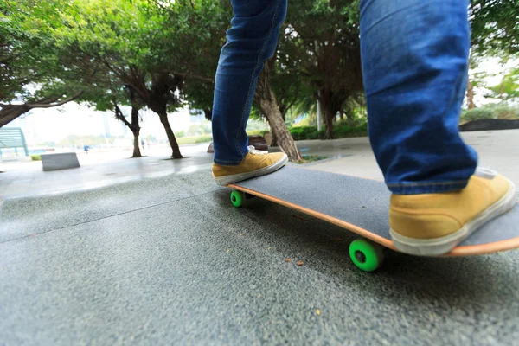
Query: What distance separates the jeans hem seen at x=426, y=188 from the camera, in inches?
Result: Approx. 19.3 in
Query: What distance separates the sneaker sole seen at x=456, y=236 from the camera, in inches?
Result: Approx. 19.0 in
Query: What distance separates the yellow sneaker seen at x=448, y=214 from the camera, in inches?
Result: Approx. 19.1 in
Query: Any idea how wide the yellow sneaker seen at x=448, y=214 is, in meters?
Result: Approx. 0.099 m
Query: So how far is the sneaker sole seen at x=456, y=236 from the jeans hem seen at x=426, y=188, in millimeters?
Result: Approx. 102 mm
